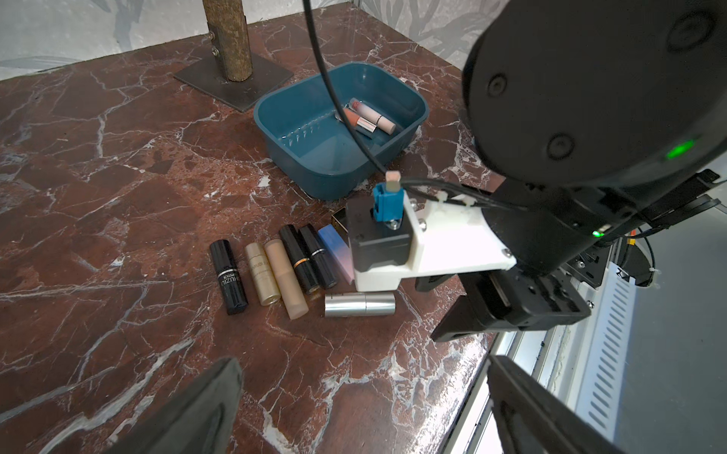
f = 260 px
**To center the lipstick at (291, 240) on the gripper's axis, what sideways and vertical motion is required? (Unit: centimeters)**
Left: 8.0 cm, then down: 5.8 cm

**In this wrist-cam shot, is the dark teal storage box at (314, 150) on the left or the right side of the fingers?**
Left

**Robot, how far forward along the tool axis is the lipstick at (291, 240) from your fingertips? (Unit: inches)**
Roughly 7.5 in

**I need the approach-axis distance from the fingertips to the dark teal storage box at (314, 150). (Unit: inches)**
Roughly 13.2 in

